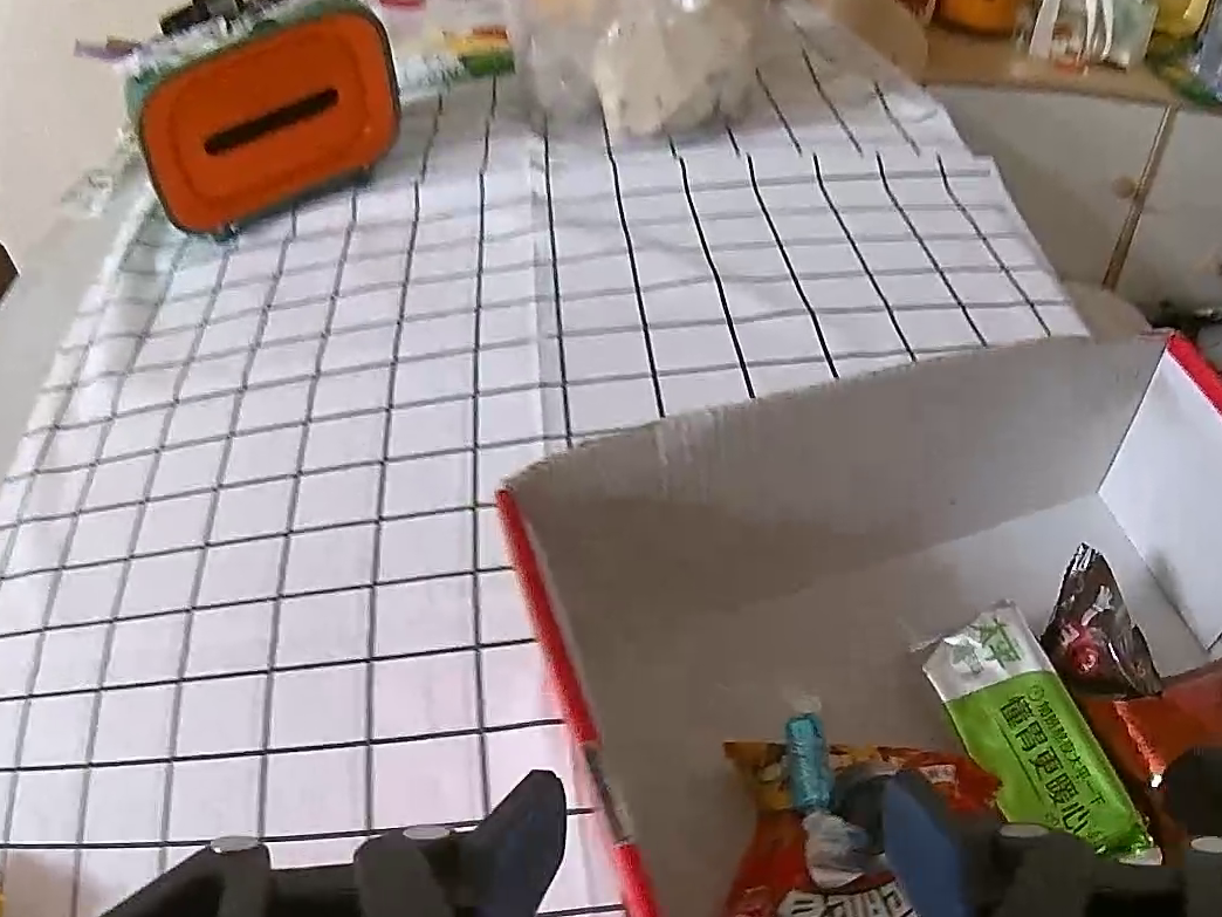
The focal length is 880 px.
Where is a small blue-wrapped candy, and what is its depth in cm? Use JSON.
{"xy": [804, 755], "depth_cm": 28.6}
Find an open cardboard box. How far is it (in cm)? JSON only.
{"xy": [830, 467], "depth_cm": 32.4}
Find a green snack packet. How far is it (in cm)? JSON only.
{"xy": [1032, 737], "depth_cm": 30.7}
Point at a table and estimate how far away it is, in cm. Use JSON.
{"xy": [290, 454], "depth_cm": 41.7}
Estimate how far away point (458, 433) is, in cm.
42.6
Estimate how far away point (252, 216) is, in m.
0.530
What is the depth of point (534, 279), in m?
0.502
